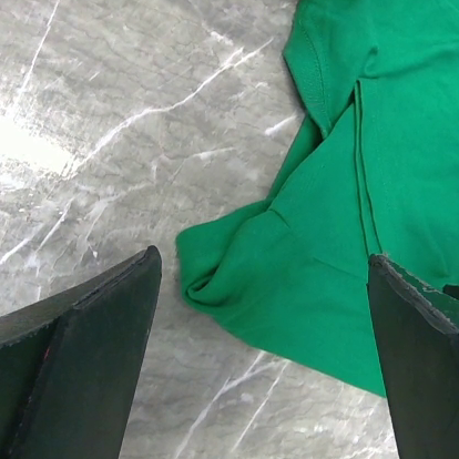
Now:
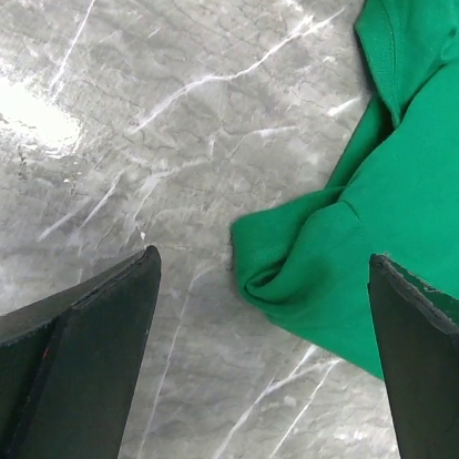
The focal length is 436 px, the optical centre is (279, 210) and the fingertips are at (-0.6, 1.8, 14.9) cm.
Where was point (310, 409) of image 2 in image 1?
[268, 405]
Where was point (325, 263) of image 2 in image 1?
[254, 267]
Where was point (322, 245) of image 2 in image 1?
[251, 251]
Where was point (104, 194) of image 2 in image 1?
[57, 220]
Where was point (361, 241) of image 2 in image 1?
[292, 245]
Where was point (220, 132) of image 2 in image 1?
[161, 158]
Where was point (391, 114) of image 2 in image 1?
[320, 129]
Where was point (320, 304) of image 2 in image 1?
[254, 305]
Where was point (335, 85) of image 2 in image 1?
[269, 108]
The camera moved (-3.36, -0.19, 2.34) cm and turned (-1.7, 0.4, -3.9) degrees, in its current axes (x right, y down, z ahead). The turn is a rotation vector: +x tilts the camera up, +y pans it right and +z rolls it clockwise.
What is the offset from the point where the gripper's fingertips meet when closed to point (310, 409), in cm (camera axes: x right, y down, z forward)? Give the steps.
Same point in image 1: (268, 405)
Lens distortion: small
Corrected for the turn = (268, 405) rotated by (1.7, -0.4, 3.9) degrees = (252, 388)
Shift in x = 252 − 310 = -58 px
Pixels from centre = 252 − 279 = -27 px
Depth = (focal length × move right − pixels from centre × move ahead) / shift = (436 × (-3.36) − (-27) × 2.34) / (-58) = (-1464.96 − (-63.18)) / (-58) = -1401.78 / (-58) = 24.2 cm
Right of the camera = (x − centre x) × depth / focal length = (310 − 279) × 24.2 / 436 = 1.7 cm
Down from the camera = (y − centre y) × depth / focal length = (409 − 210) × 24.2 / 436 = 11.0 cm
From the fingertips = (right, down, depth) − fingertips = (1.7, 11.0, 24.2) − (-0.6, 1.8, 14.9) = (2.3, 9.2, 9.3) cm
Is that point where the fingertips would close? no
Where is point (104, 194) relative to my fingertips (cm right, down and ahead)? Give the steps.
Same point in image 1: (57, 220)
Lens distortion: small
Corrected for the turn = (57, 220) rotated by (1.7, -0.4, 3.9) degrees = (53, 192)
Shift in x = 53 − 104 = -51 px
Pixels from centre = 53 − 279 = -226 px
Depth = (focal length × move right − pixels from centre × move ahead) / shift = (436 × (-3.36) − (-226) × 2.34) / (-51) = (-1464.96 − (-528.84)) / (-51) = -936.12 / (-51) = 18.4 cm
Right of the camera = (x − centre x) × depth / focal length = (104 − 279) × 18.4 / 436 = -7.4 cm
Down from the camera = (y − centre y) × depth / focal length = (194 − 210) × 18.4 / 436 = -0.7 cm
From the fingertips = (right, down, depth) − fingertips = (-7.4, -0.7, 18.4) − (-0.6, 1.8, 14.9) = (-6.8, -2.5, 3.5) cm
Is that point where the fingertips would close? no
